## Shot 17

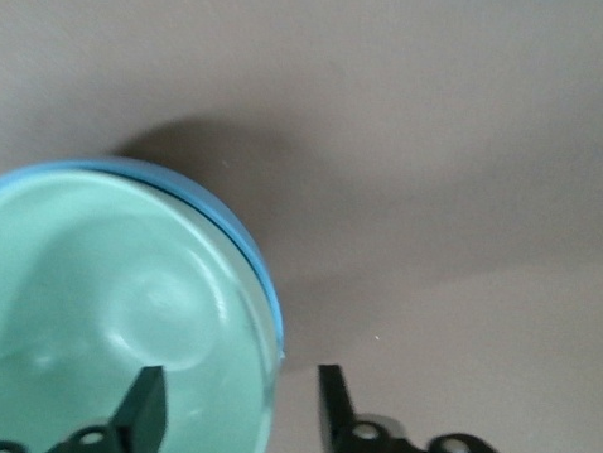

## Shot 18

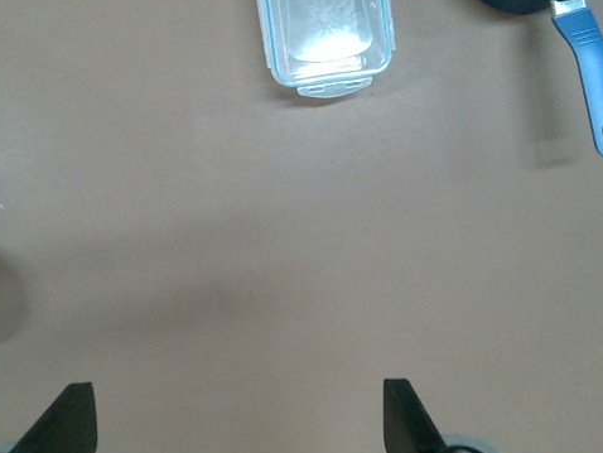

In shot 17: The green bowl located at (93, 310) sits 21 cm from the camera.
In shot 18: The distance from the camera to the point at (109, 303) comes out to 63 cm.
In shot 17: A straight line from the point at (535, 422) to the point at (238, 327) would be 17 cm long.
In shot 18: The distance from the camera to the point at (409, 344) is 65 cm.
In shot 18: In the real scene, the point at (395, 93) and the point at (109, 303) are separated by 45 cm, point to point.
